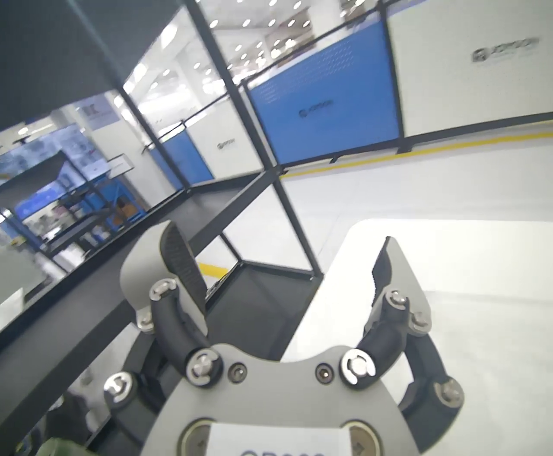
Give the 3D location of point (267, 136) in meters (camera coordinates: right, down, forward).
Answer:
(-0.172, -1.120, 2.504)

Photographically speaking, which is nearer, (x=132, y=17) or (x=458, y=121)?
(x=132, y=17)

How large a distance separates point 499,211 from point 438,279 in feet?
4.068

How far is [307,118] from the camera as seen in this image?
2.165 meters

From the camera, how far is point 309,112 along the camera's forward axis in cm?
211.8

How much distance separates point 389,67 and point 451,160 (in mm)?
901

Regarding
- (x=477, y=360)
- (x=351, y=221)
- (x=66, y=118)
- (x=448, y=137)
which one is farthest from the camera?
(x=66, y=118)

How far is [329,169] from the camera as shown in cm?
231.2

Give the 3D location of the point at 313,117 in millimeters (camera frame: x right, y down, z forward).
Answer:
(325, -1162, 2136)

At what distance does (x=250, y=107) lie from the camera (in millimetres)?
2339

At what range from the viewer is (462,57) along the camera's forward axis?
133.4cm

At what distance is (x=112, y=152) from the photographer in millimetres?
2727

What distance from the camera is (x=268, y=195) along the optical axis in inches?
93.11

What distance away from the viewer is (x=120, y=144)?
9.225 feet

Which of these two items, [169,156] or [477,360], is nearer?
[477,360]

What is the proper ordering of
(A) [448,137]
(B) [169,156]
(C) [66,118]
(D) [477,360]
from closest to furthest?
1. (D) [477,360]
2. (B) [169,156]
3. (A) [448,137]
4. (C) [66,118]

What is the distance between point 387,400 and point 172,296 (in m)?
0.076

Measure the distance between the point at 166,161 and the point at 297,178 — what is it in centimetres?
203.6

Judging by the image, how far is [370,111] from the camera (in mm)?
1872

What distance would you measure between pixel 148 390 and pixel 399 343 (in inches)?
3.36

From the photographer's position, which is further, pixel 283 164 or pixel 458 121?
pixel 283 164

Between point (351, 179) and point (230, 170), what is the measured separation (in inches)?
71.24

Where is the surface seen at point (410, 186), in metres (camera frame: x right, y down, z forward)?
(0.931, -0.301, 1.474)
